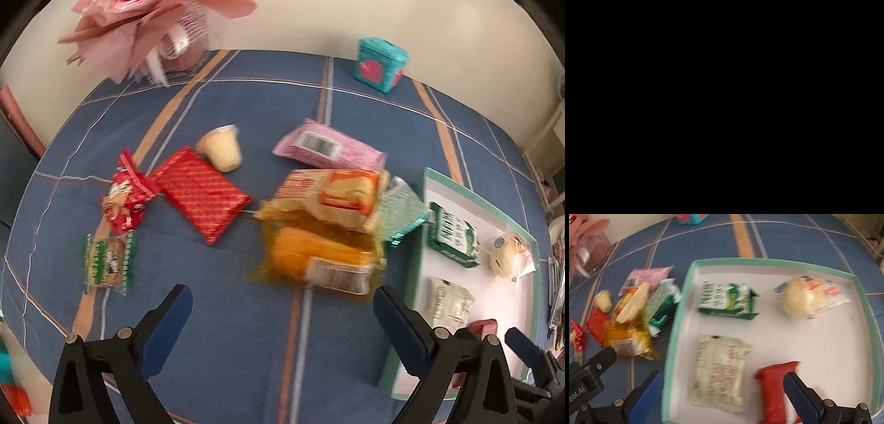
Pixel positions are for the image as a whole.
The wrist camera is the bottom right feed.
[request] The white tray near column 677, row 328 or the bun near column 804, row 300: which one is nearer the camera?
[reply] The bun.
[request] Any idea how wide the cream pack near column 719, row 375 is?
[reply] 5.4 cm.
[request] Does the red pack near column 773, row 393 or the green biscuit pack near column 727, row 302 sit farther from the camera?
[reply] The green biscuit pack.
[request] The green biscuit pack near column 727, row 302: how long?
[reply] 7.2 cm.
